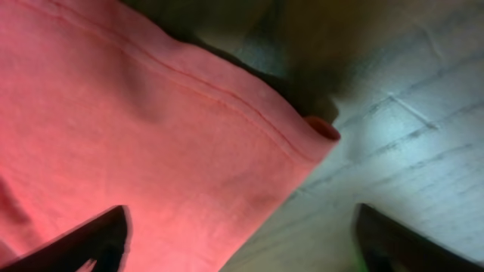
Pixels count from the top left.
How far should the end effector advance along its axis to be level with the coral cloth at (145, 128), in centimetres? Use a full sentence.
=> Measured along the approach axis, the fingertips are short of the coral cloth at (145, 128) by 4.4 centimetres.
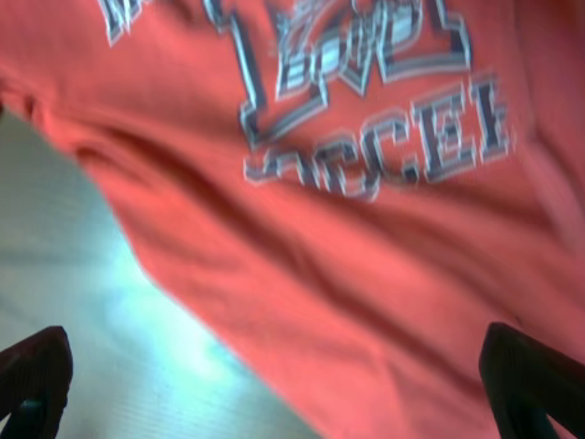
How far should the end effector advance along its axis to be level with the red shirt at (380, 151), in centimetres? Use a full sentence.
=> Measured along the approach axis, the fingertips are short of the red shirt at (380, 151) by 19.1 centimetres.
